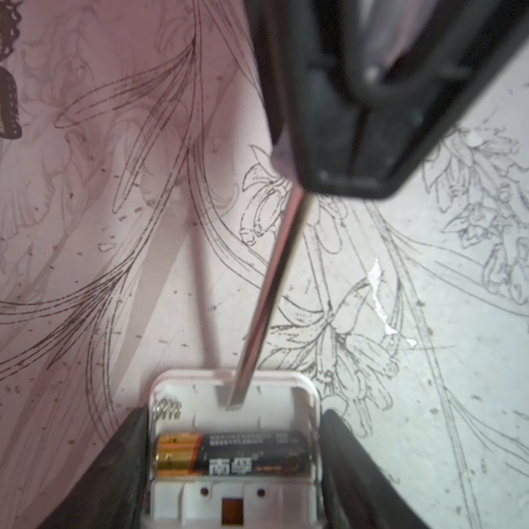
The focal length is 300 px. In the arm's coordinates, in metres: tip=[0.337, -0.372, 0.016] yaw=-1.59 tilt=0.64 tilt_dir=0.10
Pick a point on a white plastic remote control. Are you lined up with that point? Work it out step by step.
White plastic remote control: pixel (283, 394)
Spot straight below the gripper: (229, 430)
Gap right in the image ≈ 0.018 m
Gap up in the image ≈ 0.009 m
Image right, in the arm's axes = (cos(yaw), sin(yaw)) = (cos(-1.59), sin(-1.59)) = (-0.019, -1.000)
Image up, in the arm's axes = (-sin(yaw), cos(yaw)) = (1.000, -0.019)
Move = gap right × image right + gap up × image up = 0.018 × (-0.019, -1.000) + 0.009 × (1.000, -0.019) = (0.009, -0.018) m
Goal = tip + move = (0.337, -0.372) + (0.009, -0.018) = (0.346, -0.390) m
Distance to move = √(0.009² + (-0.018)²) = 0.02012 m
Lined up (within 0.02 m)? 0.02012 ≥ 0.02, so no
